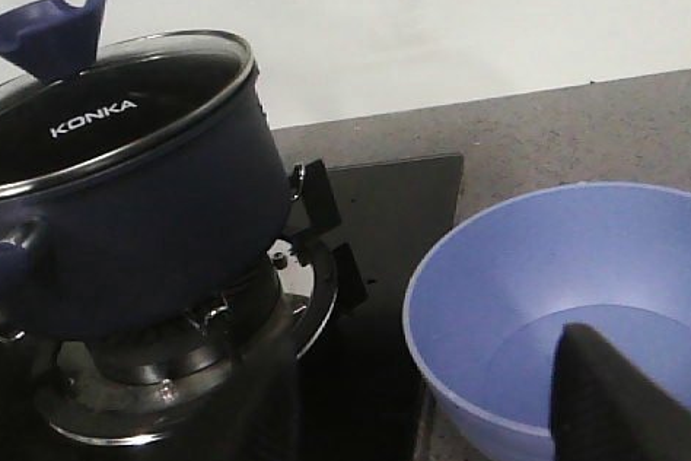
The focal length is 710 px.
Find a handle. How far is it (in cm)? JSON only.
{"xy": [47, 35], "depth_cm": 34.0}
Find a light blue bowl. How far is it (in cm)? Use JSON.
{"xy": [652, 264], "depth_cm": 35.1}
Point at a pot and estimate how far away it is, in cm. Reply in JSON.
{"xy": [121, 181], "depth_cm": 29.9}
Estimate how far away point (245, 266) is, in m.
0.355
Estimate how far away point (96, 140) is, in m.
0.308
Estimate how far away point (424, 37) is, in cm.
60.9
